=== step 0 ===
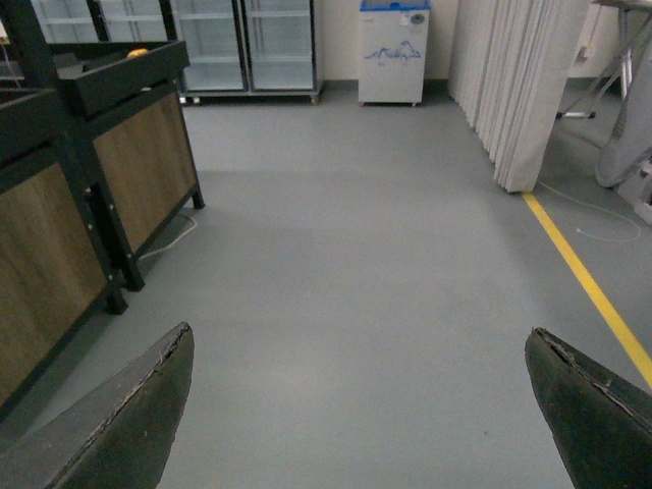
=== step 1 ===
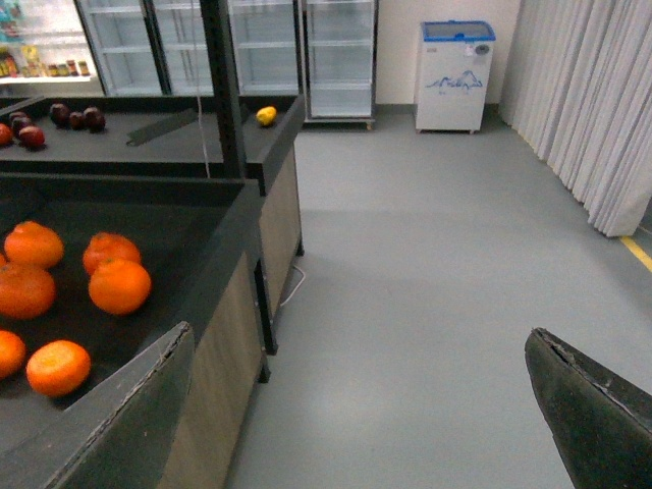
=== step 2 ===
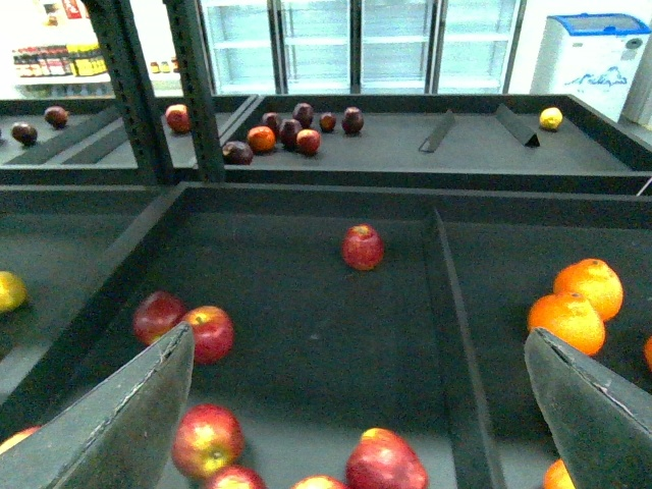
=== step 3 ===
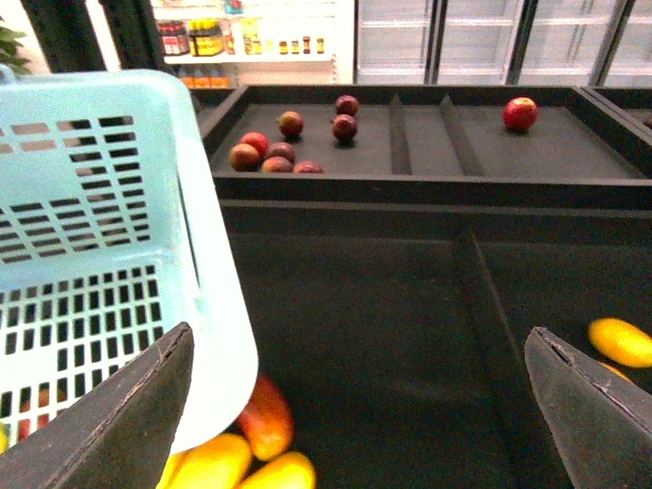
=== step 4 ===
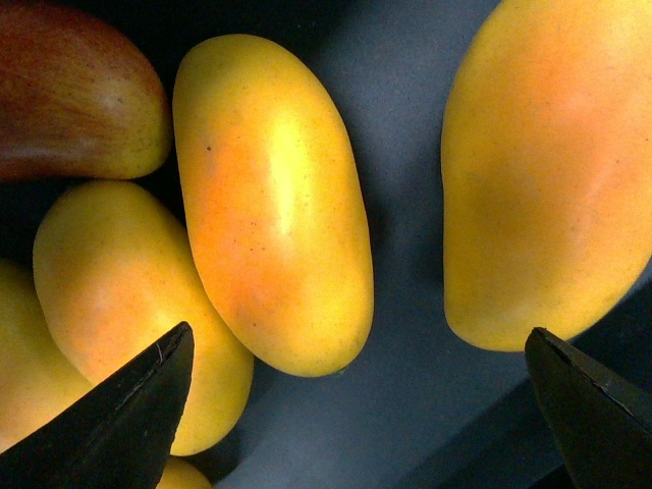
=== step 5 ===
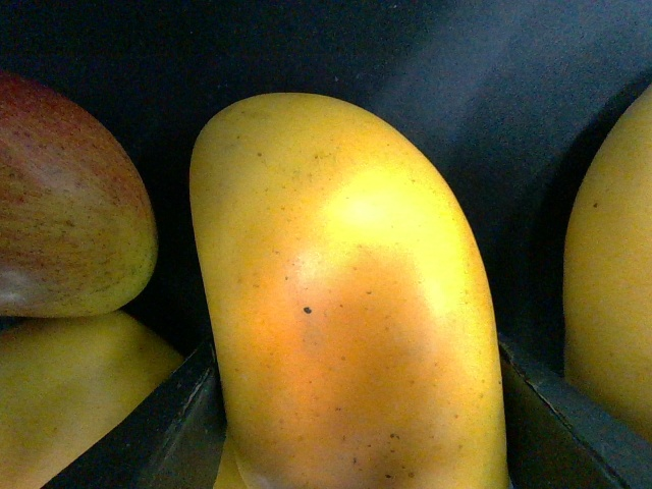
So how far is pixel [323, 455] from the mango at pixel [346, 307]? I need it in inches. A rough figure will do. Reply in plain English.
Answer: distance from pixel [323, 455] to the mango at pixel [346, 307] is roughly 1 inch
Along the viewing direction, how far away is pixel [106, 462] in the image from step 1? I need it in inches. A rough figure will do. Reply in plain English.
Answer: Along the camera's viewing axis, pixel [106, 462] in the image from step 1 is 3 inches out.
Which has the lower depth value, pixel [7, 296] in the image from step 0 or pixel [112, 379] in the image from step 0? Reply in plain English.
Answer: Depth-wise, of pixel [7, 296] in the image from step 0 and pixel [112, 379] in the image from step 0, the nearer is pixel [112, 379] in the image from step 0.
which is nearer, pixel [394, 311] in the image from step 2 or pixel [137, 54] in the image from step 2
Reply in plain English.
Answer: Measured from the camera, the closer of pixel [394, 311] in the image from step 2 and pixel [137, 54] in the image from step 2 is pixel [394, 311] in the image from step 2.
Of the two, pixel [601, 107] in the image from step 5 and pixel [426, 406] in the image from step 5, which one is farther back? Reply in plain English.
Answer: Looking at pixel [601, 107] in the image from step 5 and pixel [426, 406] in the image from step 5, the one further back is pixel [601, 107] in the image from step 5.
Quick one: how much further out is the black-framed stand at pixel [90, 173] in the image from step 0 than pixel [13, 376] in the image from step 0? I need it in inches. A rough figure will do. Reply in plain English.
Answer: The additional distance from the camera to the black-framed stand at pixel [90, 173] in the image from step 0, beyond pixel [13, 376] in the image from step 0, is 9 inches.
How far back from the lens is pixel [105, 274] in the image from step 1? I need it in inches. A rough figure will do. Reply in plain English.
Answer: Pixel [105, 274] in the image from step 1 is at a depth of 27 inches.
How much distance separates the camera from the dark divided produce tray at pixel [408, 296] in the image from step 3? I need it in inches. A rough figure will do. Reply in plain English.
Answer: Looking through the camera, the dark divided produce tray at pixel [408, 296] in the image from step 3 is about 29 inches away.
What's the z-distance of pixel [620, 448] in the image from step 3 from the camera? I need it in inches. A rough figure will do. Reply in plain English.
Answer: The camera sees pixel [620, 448] in the image from step 3 at a depth of 3 inches.
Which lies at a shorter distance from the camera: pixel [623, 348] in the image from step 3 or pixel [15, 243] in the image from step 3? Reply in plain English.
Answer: Looking at pixel [623, 348] in the image from step 3 and pixel [15, 243] in the image from step 3, what sits nearer the lens is pixel [15, 243] in the image from step 3.
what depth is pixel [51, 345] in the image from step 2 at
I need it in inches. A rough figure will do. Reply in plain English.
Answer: Measured from the camera, pixel [51, 345] in the image from step 2 is 22 inches away.
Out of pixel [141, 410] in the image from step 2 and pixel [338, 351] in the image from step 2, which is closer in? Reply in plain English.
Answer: Comparing pixel [141, 410] in the image from step 2 with pixel [338, 351] in the image from step 2, the nearer to the camera is pixel [141, 410] in the image from step 2.
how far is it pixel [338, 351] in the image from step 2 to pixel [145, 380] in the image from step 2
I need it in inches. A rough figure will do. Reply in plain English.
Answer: The vector from pixel [338, 351] in the image from step 2 to pixel [145, 380] in the image from step 2 has a length of 23 inches.
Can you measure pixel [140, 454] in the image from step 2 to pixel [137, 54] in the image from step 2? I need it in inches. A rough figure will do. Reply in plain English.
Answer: The actual distance between pixel [140, 454] in the image from step 2 and pixel [137, 54] in the image from step 2 is close to 39 inches.
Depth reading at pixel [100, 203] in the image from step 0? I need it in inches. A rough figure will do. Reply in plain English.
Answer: The distance between the lens and pixel [100, 203] in the image from step 0 is 48 inches.
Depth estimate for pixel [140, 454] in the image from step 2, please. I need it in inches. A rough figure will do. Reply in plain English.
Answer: The estimated depth of pixel [140, 454] in the image from step 2 from the camera is 3 inches.
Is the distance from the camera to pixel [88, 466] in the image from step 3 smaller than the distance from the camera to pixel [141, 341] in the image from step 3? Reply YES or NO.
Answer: YES.
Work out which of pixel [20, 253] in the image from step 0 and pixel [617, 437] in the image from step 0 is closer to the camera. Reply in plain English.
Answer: When pixel [20, 253] in the image from step 0 and pixel [617, 437] in the image from step 0 are compared by distance to the camera, the closer is pixel [617, 437] in the image from step 0.
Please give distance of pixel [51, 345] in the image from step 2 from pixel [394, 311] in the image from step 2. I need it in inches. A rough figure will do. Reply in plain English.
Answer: From pixel [51, 345] in the image from step 2 to pixel [394, 311] in the image from step 2 it is 21 inches.
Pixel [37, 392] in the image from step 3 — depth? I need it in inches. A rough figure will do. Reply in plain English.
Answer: The camera sees pixel [37, 392] in the image from step 3 at a depth of 13 inches.
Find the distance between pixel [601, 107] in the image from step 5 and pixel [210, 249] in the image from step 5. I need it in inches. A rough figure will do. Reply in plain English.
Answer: The vector from pixel [601, 107] in the image from step 5 to pixel [210, 249] in the image from step 5 has a length of 4 inches.
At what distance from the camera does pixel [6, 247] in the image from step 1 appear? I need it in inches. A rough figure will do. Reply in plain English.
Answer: The distance between the lens and pixel [6, 247] in the image from step 1 is 31 inches.
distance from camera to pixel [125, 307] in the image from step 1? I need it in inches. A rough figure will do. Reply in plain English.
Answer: In camera coordinates, pixel [125, 307] in the image from step 1 has a depth of 28 inches.
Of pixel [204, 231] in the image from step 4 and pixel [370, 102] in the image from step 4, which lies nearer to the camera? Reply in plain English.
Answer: Between pixel [204, 231] in the image from step 4 and pixel [370, 102] in the image from step 4, the one closer to the camera is pixel [204, 231] in the image from step 4.
